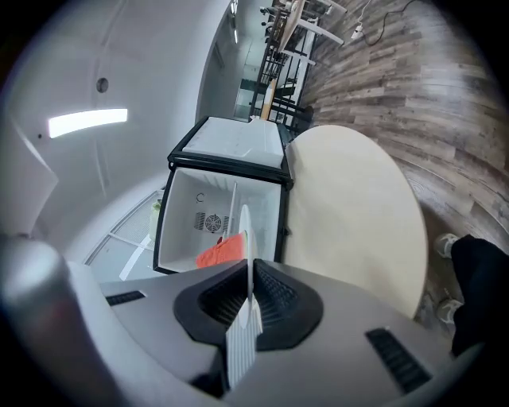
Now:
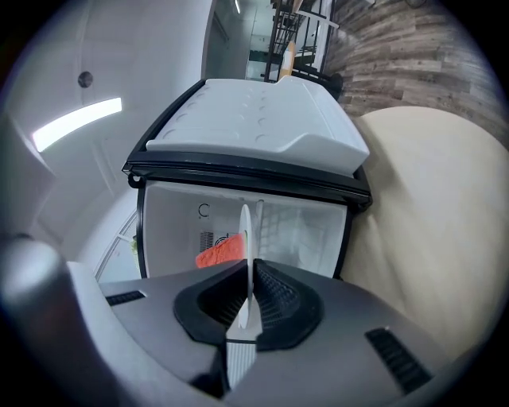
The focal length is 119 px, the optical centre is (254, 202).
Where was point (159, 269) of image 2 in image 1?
[169, 223]
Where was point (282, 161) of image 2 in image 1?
[244, 160]
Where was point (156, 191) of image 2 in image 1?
[180, 175]
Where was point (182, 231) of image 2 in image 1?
[185, 207]
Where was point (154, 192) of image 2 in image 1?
[179, 175]
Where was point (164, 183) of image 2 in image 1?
[185, 169]
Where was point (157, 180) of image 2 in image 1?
[182, 166]
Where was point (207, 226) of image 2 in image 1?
[201, 208]
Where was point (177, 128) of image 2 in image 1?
[196, 144]
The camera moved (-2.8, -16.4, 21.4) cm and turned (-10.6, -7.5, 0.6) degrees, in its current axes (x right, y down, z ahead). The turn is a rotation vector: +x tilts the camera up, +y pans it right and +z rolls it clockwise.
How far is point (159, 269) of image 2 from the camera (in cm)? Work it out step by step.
Match in image 1: (169, 223)
Lens distortion: too large to triangulate
Depth by eye ≈ 23.1 cm
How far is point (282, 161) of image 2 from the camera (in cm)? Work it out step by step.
Match in image 1: (244, 160)
Lens distortion: small
With the camera's turn undone = (244, 160) rotated by (10.6, 7.5, -0.6) degrees = (259, 133)
Disparity in y = 133 - 161 = -28 px
Pixels from centre = 133 - 202 = -69 px
Depth = (focal length · move down - pixels from centre · move ahead) / disparity = (119 · (-16.4) - (-69) · 21.4) / (-28) = (-1951.6 - (-1476.6)) / (-28) = -475 / (-28) = 17.0 cm
